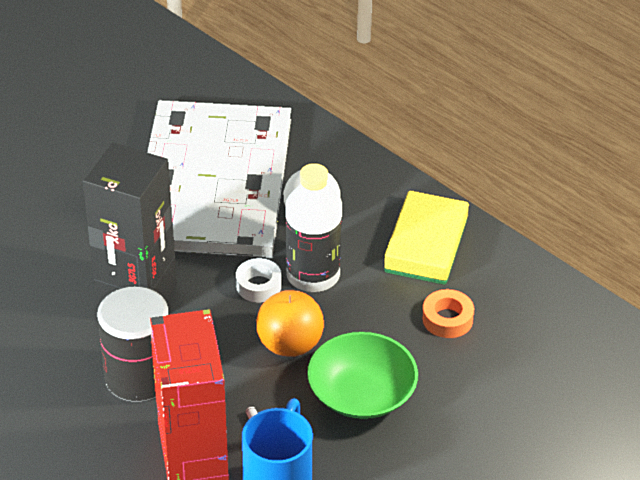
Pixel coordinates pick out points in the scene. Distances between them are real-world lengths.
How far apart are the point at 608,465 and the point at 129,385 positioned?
514 mm

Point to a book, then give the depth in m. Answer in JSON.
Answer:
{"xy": [223, 174], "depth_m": 2.193}

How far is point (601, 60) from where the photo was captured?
11.983 feet

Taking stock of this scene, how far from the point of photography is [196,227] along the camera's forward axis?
2128 millimetres

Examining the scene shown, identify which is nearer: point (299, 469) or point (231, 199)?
point (299, 469)

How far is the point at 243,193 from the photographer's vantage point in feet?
7.12

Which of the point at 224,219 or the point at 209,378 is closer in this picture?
the point at 209,378

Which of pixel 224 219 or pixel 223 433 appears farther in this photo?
pixel 224 219

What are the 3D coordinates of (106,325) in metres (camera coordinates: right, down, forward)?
(-0.223, 0.089, 1.896)

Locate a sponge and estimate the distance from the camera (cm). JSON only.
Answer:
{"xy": [426, 237], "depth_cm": 210.6}

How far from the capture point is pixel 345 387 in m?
1.98

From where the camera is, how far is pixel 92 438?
1.93 metres

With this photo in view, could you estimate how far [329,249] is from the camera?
2042 millimetres

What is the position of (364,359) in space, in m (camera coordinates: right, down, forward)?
(0.049, 0.131, 1.999)

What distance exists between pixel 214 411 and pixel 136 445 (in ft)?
0.53

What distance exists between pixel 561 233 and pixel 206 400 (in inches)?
63.93

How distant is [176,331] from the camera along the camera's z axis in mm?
1811

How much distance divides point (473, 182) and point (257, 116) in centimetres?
118.7

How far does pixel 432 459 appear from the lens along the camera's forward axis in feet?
6.28
